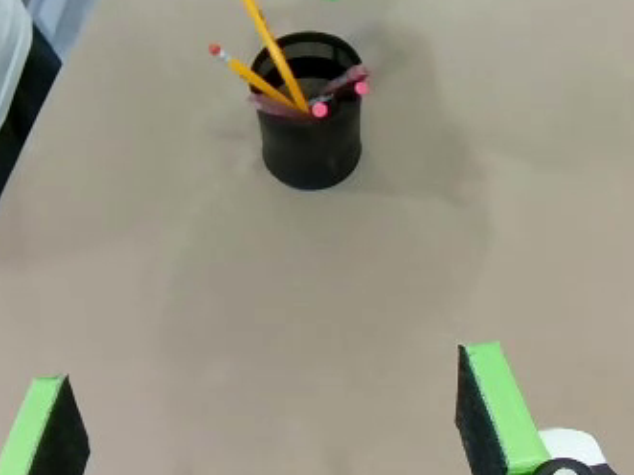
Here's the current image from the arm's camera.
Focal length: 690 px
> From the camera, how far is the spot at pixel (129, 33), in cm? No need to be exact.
About 63 cm.
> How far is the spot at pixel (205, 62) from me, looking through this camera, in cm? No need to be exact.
About 62 cm.
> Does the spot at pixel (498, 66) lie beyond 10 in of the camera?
Yes.
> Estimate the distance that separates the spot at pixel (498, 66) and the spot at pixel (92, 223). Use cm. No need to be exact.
About 38 cm.
